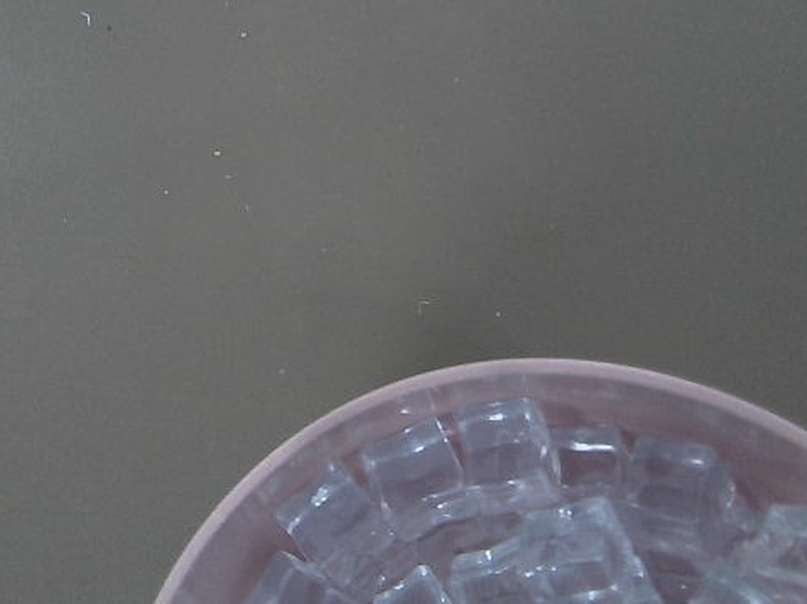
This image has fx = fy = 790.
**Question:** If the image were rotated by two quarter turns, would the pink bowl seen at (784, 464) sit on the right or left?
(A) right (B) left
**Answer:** B

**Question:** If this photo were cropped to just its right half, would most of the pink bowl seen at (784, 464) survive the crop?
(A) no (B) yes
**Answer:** B

